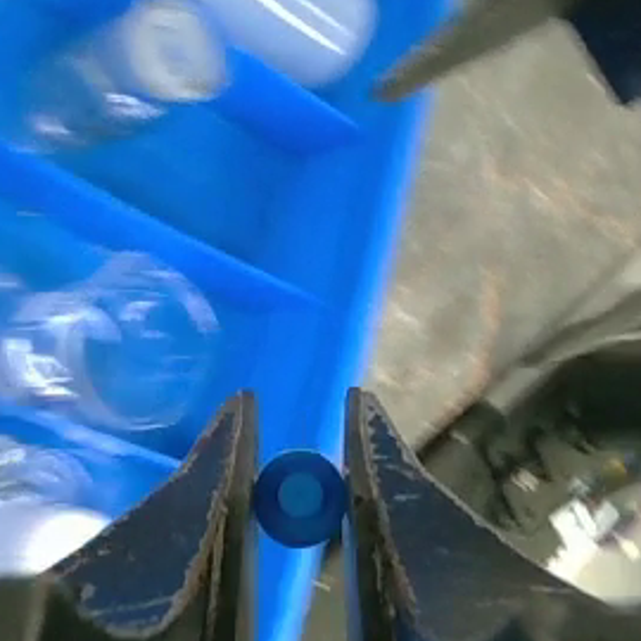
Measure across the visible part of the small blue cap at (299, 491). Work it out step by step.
Actual span ≈ 1.3 cm
Opposite edges: (299, 452), (299, 549)
Span in pixels = 549 - 452 = 97 px
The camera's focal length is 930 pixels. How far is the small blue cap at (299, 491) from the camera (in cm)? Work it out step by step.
Distance from the camera = focal length * actual span / span in pixels = 930 * 1.3 / 97 = 12.5 cm
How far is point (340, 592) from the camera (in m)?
0.468
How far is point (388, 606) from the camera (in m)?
0.069
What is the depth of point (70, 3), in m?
0.371
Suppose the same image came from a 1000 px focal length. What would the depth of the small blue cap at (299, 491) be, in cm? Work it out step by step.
Distance from the camera = focal length * actual span / span in pixels = 1000 * 1.3 / 97 = 13.4 cm
